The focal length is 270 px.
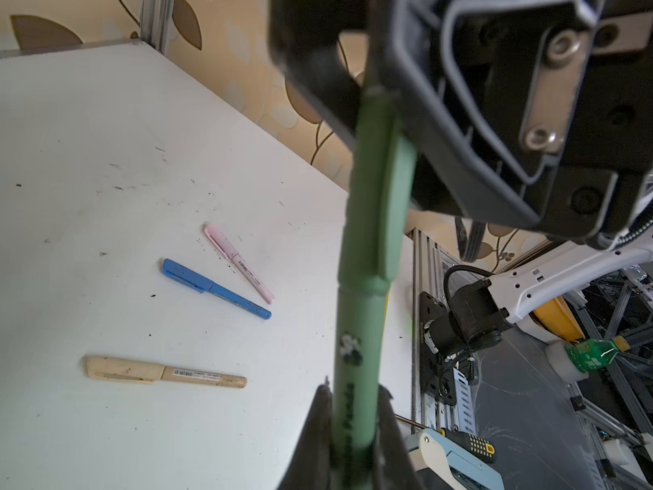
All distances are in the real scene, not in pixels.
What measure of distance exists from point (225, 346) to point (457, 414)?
374mm

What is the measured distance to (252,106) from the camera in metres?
0.667

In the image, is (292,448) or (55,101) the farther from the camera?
(55,101)

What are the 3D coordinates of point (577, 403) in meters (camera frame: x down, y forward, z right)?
(0.363, 0.617, 0.616)

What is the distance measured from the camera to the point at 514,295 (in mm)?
368

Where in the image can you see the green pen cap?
(387, 203)

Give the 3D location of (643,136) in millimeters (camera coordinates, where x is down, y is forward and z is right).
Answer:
(-27, 66, 86)

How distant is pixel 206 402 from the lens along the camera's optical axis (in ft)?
0.934

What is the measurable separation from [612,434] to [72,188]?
1.166 meters

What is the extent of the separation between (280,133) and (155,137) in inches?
11.76

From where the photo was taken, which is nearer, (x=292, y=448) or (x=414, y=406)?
(x=292, y=448)

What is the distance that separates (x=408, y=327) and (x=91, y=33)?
74.4 cm

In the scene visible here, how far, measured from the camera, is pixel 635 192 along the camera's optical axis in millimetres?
69

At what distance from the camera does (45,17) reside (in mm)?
446

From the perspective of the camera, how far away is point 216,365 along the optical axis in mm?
308

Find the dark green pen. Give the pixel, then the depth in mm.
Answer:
(357, 339), 62 mm

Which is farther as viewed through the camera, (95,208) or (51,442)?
(95,208)

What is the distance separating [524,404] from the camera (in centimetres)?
52.7

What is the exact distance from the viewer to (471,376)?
1.625 feet
